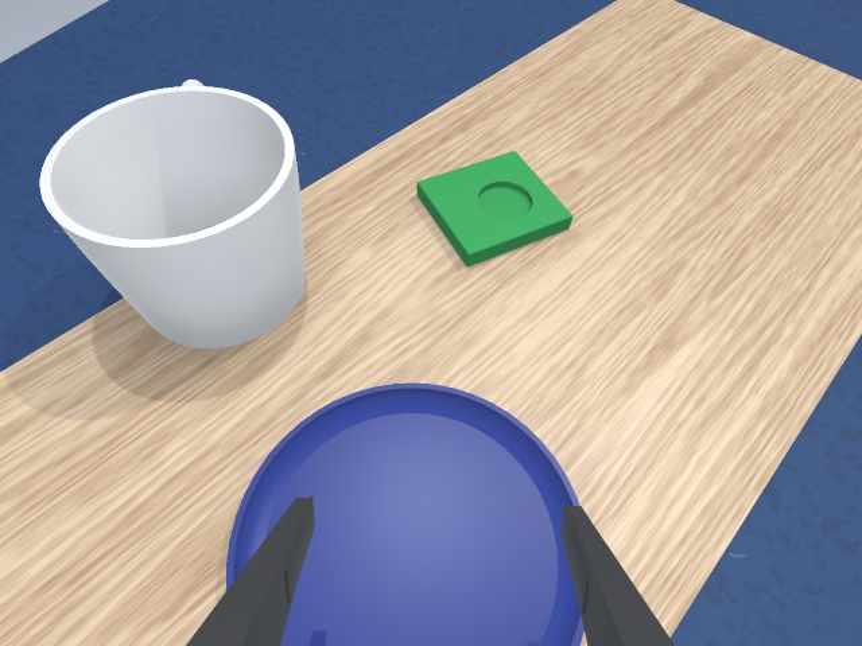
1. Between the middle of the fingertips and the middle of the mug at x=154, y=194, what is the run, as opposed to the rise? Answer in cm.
About 17 cm
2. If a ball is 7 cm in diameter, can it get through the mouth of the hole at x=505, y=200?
No
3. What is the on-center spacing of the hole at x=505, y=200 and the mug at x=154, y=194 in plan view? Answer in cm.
About 15 cm
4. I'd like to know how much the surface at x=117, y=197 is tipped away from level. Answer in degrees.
About 85°
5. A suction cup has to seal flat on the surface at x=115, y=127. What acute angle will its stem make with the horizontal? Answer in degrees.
About 3°
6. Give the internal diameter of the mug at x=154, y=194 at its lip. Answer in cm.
About 9 cm
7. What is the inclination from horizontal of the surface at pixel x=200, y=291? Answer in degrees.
About 85°
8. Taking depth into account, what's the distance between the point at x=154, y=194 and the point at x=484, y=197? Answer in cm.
About 17 cm
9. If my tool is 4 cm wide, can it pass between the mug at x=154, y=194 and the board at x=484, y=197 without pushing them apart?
Yes
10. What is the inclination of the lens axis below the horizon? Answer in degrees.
About 56°
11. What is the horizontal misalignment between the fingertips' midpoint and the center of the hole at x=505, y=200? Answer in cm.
About 19 cm
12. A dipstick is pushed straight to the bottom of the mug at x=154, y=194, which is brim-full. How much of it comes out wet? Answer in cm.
About 7 cm
